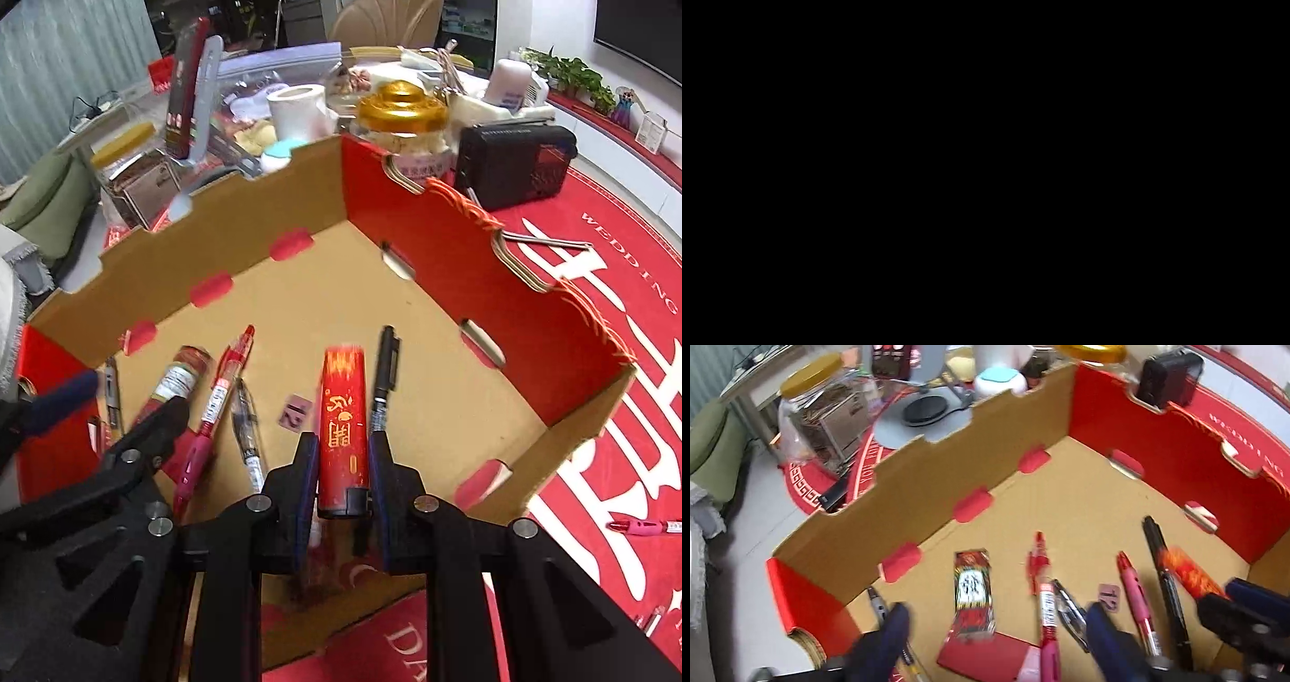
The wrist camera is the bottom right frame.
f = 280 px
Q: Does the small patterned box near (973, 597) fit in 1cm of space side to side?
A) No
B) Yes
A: A
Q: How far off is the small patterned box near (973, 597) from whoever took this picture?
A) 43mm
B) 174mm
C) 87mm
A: B
